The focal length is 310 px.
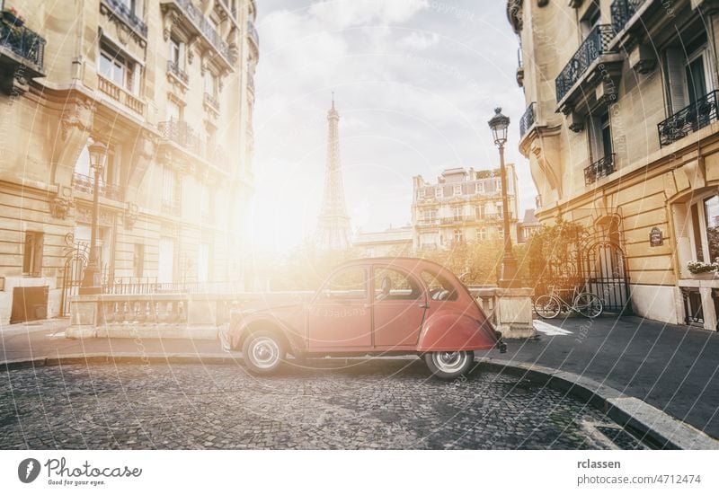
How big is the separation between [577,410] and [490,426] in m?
1.00

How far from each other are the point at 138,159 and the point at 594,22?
17.5 m

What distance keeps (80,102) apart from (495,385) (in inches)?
539

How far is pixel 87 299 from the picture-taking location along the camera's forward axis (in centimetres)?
688

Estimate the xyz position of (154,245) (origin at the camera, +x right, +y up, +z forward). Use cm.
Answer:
(-881, 6, 1350)

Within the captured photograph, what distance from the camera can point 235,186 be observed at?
18.3 meters

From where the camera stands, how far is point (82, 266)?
10.3 m

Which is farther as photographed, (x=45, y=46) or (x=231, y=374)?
(x=45, y=46)

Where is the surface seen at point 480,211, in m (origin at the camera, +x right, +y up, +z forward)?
(5.98, 1.76, 15.56)

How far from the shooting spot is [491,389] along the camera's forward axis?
11.5ft

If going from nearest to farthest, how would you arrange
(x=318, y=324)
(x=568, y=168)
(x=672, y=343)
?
1. (x=318, y=324)
2. (x=672, y=343)
3. (x=568, y=168)

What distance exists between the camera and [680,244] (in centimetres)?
716

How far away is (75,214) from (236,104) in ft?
36.5

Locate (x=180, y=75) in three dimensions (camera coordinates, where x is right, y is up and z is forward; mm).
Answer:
(-8801, 8404, 15445)

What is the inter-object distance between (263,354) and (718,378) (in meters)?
5.27

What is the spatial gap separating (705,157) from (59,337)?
1391 centimetres

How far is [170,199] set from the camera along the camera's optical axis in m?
14.9

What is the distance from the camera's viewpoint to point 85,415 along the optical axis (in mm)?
2854

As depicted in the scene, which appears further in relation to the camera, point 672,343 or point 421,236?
point 421,236

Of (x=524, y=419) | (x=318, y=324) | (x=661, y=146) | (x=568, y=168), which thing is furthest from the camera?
(x=568, y=168)

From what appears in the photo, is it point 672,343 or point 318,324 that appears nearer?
point 318,324

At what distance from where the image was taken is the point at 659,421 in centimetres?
235

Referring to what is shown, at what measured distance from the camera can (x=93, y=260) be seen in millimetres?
7043
